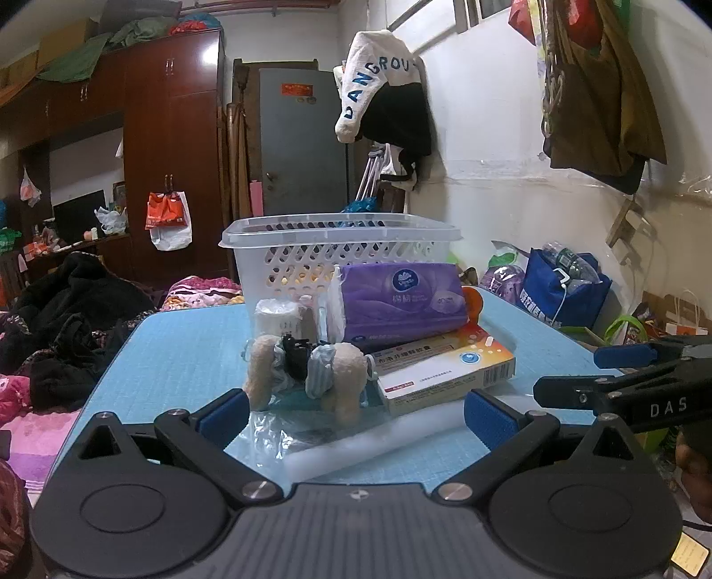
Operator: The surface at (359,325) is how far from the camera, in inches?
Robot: 11.2 inches
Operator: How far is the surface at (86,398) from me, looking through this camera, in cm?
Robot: 67.6 centimetres
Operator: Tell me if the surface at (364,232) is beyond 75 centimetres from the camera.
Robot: no
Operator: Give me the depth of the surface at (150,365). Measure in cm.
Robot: 32.7 centimetres
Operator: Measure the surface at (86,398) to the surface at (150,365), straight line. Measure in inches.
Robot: 25.5 inches
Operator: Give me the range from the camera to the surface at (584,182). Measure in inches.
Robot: 28.1 inches
